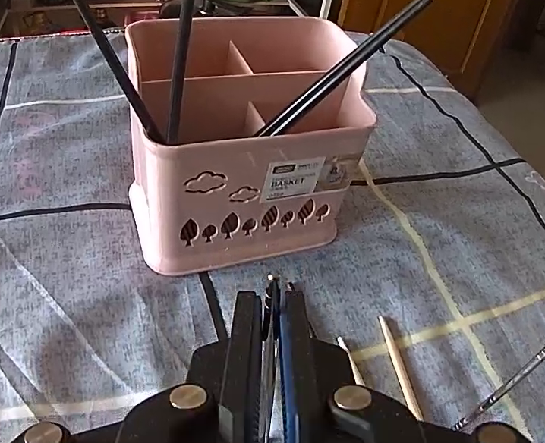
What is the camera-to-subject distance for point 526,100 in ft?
7.600

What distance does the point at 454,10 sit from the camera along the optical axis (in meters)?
1.573

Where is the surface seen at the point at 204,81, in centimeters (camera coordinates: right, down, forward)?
(-4.0, -8.2, 26.5)

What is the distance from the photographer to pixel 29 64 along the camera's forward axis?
1.502ft

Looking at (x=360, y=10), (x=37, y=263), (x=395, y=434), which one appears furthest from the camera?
(x=360, y=10)

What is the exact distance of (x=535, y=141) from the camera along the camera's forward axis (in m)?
2.007

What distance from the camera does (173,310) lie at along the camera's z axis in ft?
0.954

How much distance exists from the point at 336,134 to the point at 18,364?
0.238m

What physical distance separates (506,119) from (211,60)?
2195mm

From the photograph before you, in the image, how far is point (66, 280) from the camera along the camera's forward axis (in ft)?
0.946

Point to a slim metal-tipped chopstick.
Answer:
[540,355]

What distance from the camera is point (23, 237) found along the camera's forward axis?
0.993 feet

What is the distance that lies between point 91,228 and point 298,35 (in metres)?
0.205

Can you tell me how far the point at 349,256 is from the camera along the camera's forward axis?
34.6cm

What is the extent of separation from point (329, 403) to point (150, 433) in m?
0.032

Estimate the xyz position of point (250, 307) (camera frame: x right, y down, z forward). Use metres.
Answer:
(-0.005, 0.021, 0.113)

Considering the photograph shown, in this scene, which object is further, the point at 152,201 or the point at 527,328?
the point at 527,328

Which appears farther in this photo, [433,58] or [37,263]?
[433,58]
